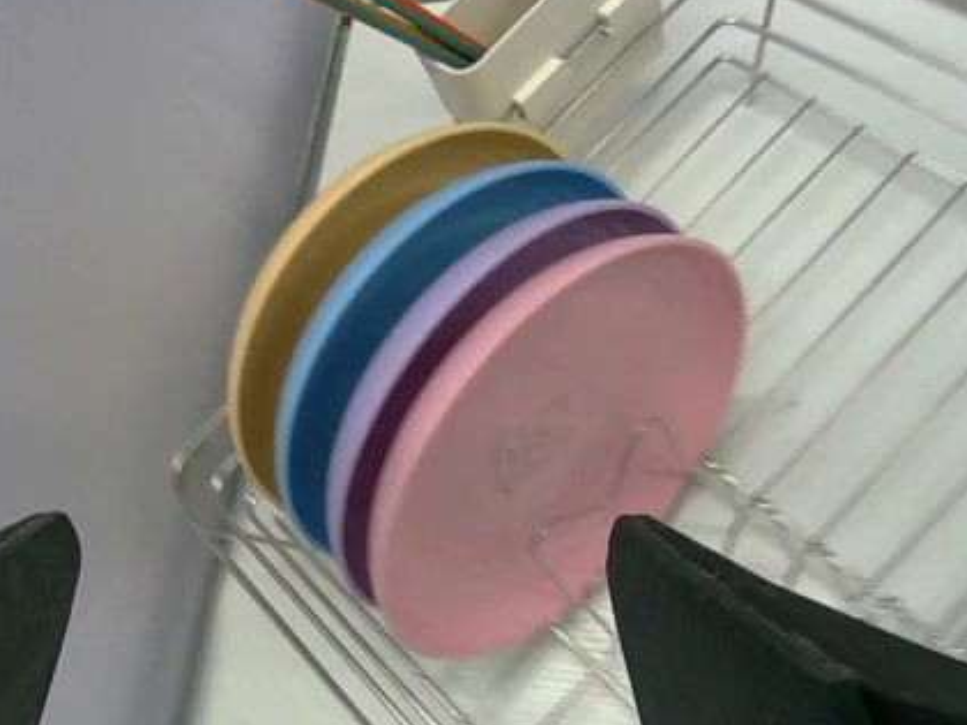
teleop check: sideways distance from claw to the rack at pixel (938, 298)? Give it in meters. Approximately 0.283m right.
Forward gap along the gripper's axis between gripper tips and the rack at pixel (938, 298)? Give it in meters. The rack at pixel (938, 298): 0.249m.
